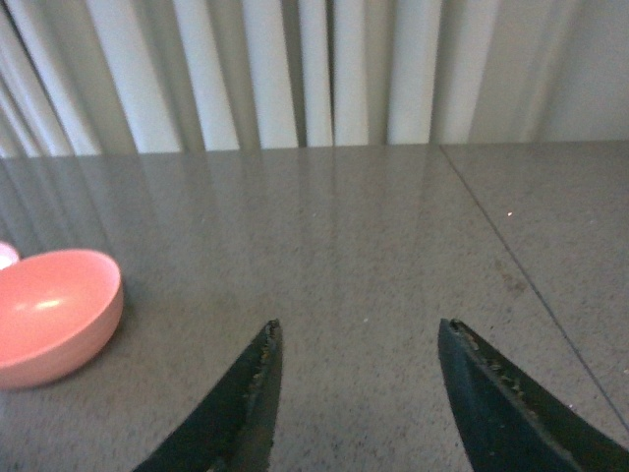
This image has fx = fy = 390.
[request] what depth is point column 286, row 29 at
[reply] The camera is 23.3 inches from point column 286, row 29.
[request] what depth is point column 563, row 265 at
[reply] The camera is 16.1 inches from point column 563, row 265.
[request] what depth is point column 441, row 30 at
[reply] The camera is 23.6 inches from point column 441, row 30.
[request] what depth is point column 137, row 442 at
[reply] The camera is 10.4 inches from point column 137, row 442.
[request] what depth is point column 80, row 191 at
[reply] The camera is 23.0 inches from point column 80, row 191.
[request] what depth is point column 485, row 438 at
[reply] The camera is 3.1 inches from point column 485, row 438.
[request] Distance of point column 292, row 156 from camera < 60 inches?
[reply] yes
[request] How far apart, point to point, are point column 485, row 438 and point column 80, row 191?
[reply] They're about 25.5 inches apart.
